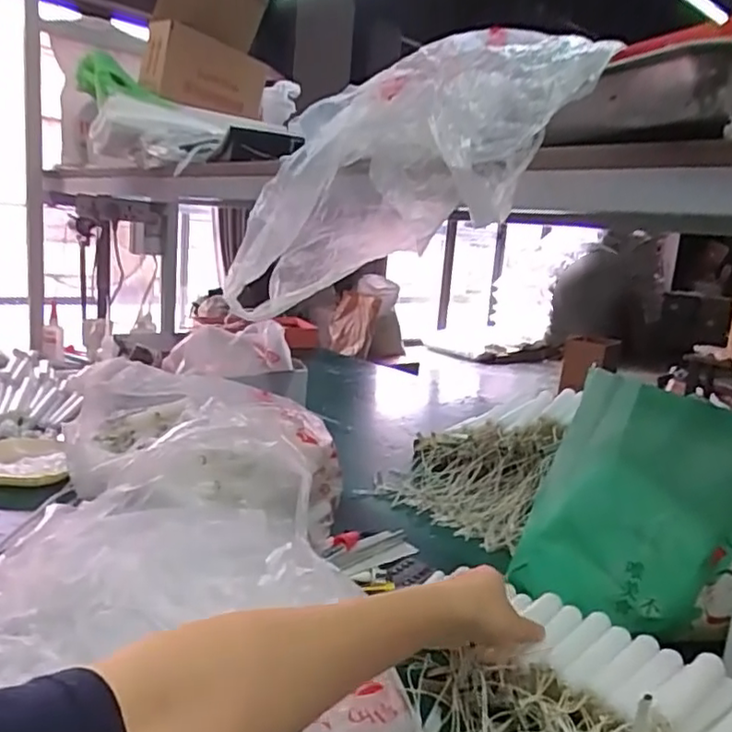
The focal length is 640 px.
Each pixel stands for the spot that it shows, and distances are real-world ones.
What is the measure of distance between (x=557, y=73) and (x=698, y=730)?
0.441 m

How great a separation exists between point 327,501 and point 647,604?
14.17 inches

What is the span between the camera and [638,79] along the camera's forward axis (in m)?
0.384

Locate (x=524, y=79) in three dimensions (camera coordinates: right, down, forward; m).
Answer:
(0.101, -0.183, 0.408)

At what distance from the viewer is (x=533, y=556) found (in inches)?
24.77

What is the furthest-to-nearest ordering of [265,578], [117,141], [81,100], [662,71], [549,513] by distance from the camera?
[81,100]
[117,141]
[549,513]
[265,578]
[662,71]

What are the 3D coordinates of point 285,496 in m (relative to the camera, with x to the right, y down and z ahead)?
(-0.074, 0.119, 0.581)

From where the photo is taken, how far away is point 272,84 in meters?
1.250

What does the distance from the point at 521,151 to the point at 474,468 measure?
58.8 centimetres

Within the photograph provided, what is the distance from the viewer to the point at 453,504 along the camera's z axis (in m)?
0.863

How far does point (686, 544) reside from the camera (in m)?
0.522

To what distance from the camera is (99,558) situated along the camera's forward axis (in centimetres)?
51.7

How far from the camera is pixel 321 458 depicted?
731mm

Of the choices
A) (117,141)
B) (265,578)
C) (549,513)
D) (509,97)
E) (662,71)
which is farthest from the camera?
(117,141)

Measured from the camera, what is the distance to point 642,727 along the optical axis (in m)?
0.413

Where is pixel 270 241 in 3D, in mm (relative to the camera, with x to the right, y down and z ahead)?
(-94, -123, 626)

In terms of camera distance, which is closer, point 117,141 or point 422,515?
point 422,515

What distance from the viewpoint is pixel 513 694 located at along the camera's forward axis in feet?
1.550

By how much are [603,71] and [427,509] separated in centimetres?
59.9

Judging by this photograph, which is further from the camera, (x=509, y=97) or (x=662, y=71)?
(x=509, y=97)

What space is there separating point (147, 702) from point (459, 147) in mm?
339

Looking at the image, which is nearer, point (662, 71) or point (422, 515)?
point (662, 71)

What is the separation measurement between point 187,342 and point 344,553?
0.504m
